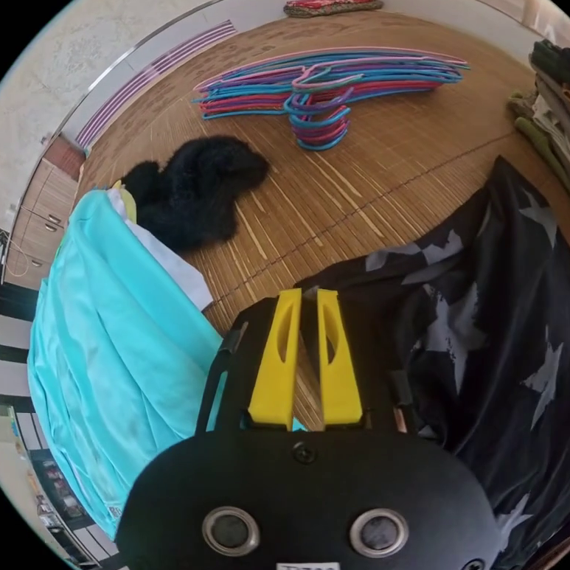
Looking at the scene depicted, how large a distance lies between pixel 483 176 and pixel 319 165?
0.691 ft

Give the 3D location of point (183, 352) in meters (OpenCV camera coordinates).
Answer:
(-0.084, 0.053, 0.155)

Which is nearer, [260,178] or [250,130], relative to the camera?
[260,178]

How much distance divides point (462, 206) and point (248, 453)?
0.861 feet

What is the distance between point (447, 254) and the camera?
15.0cm

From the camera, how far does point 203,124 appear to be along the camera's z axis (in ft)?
1.15

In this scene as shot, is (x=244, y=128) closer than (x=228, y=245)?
No

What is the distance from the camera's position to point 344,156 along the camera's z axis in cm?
21.9

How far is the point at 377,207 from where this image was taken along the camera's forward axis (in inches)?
7.48

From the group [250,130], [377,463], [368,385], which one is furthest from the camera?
[250,130]

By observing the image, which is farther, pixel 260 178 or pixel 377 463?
pixel 260 178

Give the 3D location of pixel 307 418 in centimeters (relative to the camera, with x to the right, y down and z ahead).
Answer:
(1.7, 11.8, 16.1)

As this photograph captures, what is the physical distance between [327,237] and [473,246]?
5.64 inches

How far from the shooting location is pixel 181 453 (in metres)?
0.04

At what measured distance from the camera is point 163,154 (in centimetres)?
36.7

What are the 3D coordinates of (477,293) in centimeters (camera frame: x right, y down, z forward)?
(15.5, 0.6, 12.3)

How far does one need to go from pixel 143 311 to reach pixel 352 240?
0.20 metres

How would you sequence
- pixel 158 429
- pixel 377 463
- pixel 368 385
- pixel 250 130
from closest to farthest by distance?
pixel 377 463 < pixel 368 385 < pixel 158 429 < pixel 250 130

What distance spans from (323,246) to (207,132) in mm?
348

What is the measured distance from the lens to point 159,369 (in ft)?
0.46

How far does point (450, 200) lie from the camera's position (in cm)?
16.7

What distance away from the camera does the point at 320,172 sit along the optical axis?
0.22 m

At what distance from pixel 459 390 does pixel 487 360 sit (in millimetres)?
32
